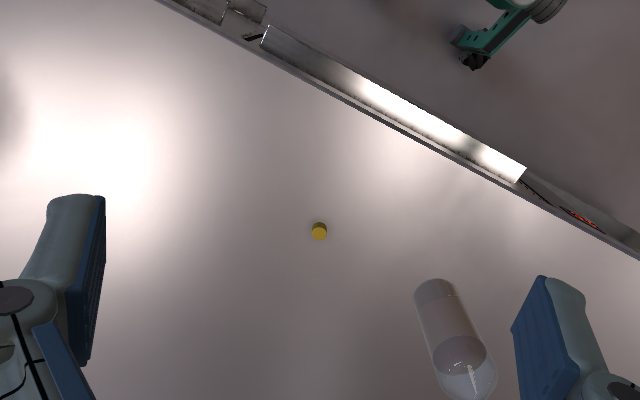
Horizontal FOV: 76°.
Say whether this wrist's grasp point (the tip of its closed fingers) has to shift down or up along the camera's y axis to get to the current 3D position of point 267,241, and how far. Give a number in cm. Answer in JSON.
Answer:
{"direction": "down", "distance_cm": 3.1}

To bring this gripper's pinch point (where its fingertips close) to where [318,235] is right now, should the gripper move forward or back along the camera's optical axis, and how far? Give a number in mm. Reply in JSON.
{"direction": "forward", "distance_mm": 362}

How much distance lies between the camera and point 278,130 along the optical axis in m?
0.45

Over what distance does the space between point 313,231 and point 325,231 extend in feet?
0.05

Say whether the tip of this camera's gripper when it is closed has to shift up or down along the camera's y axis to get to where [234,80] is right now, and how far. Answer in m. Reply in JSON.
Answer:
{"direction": "up", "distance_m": 0.145}

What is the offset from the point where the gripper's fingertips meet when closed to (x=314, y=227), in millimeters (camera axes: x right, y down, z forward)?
(-8, 12, 362)

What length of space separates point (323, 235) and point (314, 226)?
15 mm

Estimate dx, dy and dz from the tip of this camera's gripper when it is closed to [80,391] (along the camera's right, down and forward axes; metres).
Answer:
(-0.037, 0.008, -0.063)

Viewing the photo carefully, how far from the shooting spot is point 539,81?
4.208ft

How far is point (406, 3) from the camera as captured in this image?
3.914ft

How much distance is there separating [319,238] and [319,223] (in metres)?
0.02

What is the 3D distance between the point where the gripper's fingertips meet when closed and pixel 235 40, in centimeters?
35.3

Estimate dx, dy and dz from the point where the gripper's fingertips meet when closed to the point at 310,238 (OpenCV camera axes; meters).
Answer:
(-0.013, 0.027, 0.380)

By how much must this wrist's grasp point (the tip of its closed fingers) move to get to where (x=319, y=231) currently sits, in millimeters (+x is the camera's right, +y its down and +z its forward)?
(-2, 17, 360)

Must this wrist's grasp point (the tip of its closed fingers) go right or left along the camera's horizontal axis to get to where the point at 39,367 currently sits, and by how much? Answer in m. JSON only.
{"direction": "left", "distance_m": 0.045}

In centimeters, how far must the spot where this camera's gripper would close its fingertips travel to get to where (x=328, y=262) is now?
39.8

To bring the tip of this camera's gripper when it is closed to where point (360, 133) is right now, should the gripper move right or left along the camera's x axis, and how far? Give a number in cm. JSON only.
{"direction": "right", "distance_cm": 4.3}

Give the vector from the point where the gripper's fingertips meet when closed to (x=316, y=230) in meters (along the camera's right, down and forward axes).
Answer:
(-0.005, 0.015, 0.359)

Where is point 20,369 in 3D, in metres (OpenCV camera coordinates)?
(-0.049, 0.028, 0.067)

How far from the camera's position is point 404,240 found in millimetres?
506
